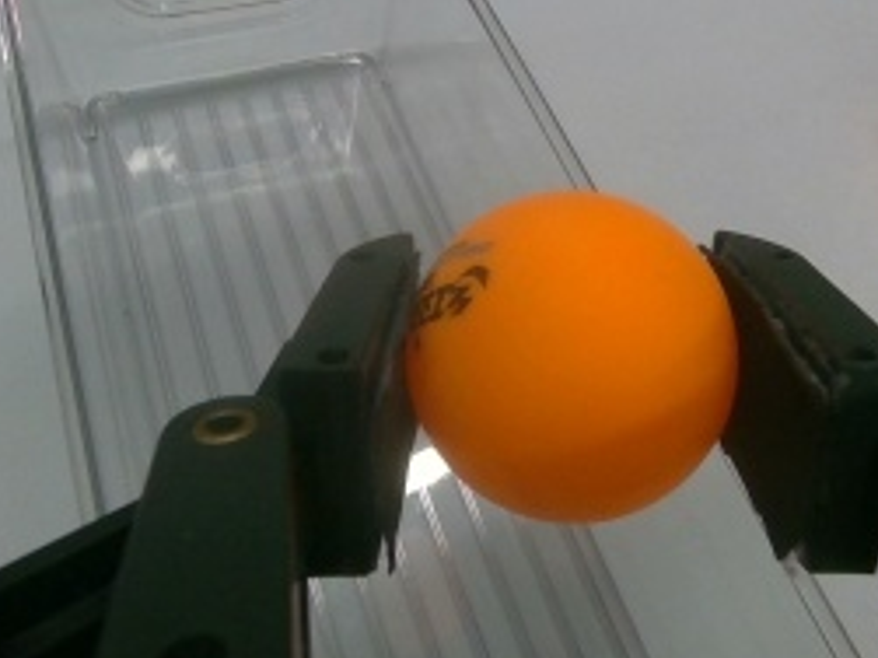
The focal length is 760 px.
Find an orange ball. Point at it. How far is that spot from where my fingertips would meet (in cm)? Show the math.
Where the fingertips would meet: pixel (555, 299), depth ≈ 11.4 cm
Orange ball: pixel (575, 330), depth ≈ 6.9 cm
Ahead = object depth − fingertip depth = 6.9 − 11.4 = -4.5 cm
Right of the fingertips ≈ -0.2 cm
Down from the fingertips ≈ 0.0 cm
Straight-line distance = √(ahead² + right² + down²) = √((-4.5)² + (-0.2)² + 0.0²) = 4.5 cm
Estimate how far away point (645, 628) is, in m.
0.18
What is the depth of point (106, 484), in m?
0.18
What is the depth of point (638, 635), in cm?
18.3
